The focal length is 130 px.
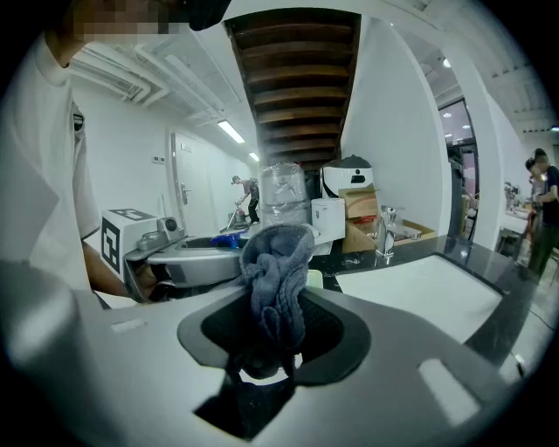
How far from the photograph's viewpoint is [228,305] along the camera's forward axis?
0.233 feet

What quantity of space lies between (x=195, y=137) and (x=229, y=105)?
35.82 inches

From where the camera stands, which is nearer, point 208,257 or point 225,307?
point 225,307

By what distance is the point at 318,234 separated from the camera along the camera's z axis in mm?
1040

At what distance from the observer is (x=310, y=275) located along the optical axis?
33.6 centimetres

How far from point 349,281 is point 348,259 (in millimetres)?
106

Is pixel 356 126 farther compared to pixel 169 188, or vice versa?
pixel 169 188

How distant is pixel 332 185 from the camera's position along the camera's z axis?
1.280m

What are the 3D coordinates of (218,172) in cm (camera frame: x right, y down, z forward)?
(-144.7, -118.2, 298.2)

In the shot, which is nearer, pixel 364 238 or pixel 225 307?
pixel 225 307

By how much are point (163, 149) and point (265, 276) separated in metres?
2.357

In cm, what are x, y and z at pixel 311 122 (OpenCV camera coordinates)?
(49.2, -143.5, 164.6)

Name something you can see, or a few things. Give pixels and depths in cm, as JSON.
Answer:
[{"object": "bunched dark grey cloth", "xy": [274, 261], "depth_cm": 9.5}]

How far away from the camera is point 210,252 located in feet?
0.377

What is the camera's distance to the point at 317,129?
66.38 inches

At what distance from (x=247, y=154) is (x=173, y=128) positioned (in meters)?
2.862

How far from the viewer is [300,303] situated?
0.283ft

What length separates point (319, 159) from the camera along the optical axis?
7.172ft
